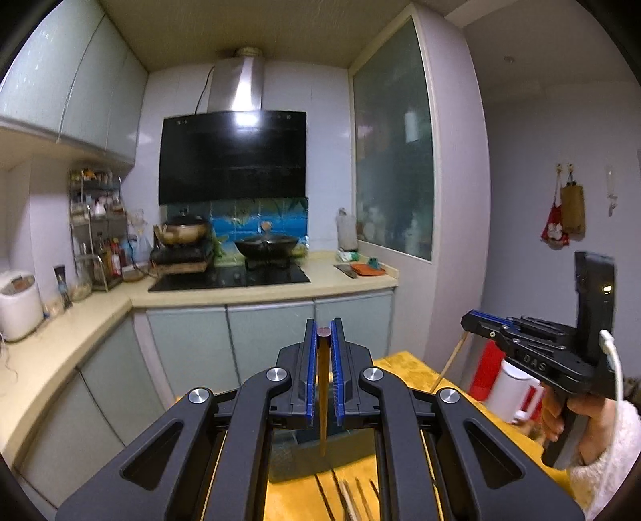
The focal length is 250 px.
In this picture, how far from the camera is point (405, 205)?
Maybe 1007 mm.
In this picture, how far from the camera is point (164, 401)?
Maybe 923 mm.
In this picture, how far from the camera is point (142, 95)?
Maybe 976 mm.
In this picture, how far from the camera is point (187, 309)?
Maybe 873 mm.
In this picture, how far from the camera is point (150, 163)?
Maybe 1139 mm.
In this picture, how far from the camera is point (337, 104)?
Maybe 1369 mm.
